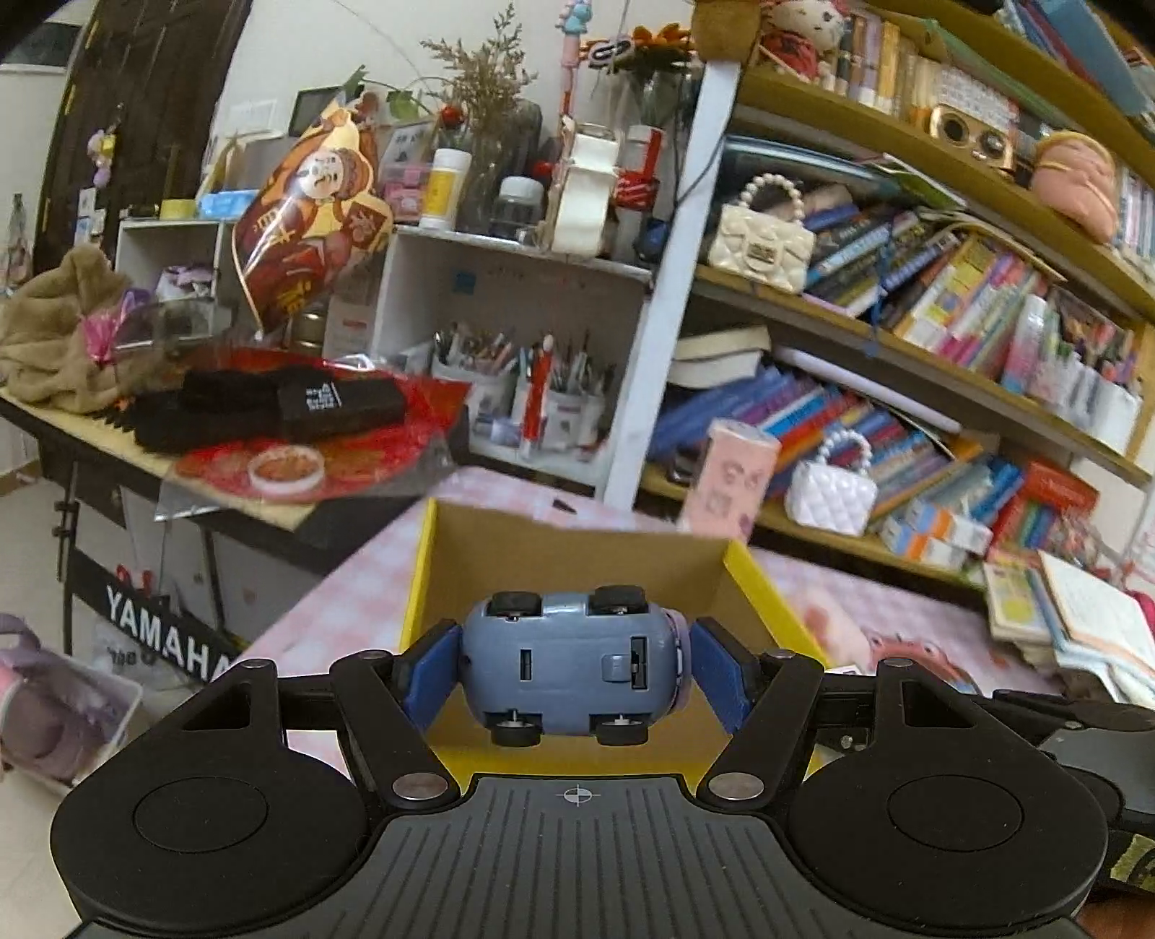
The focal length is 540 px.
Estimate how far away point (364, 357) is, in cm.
73.9
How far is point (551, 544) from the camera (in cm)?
39.3
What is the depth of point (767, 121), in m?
0.60
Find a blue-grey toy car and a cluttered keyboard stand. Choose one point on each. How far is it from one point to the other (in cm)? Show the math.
Blue-grey toy car: at (570, 661), depth: about 13.3 cm
Cluttered keyboard stand: at (238, 448), depth: about 53.7 cm
Offset across the image: about 40.9 cm
Depth offset = 53.7 - 13.3 = 40.4 cm
Total distance = sqrt(offset across the image^2 + depth offset^2) = sqrt(40.9^2 + 40.4^2) = 57.5 cm
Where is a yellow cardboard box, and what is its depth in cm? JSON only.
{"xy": [776, 600], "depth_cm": 34.8}
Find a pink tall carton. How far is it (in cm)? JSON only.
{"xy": [729, 481], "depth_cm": 57.8}
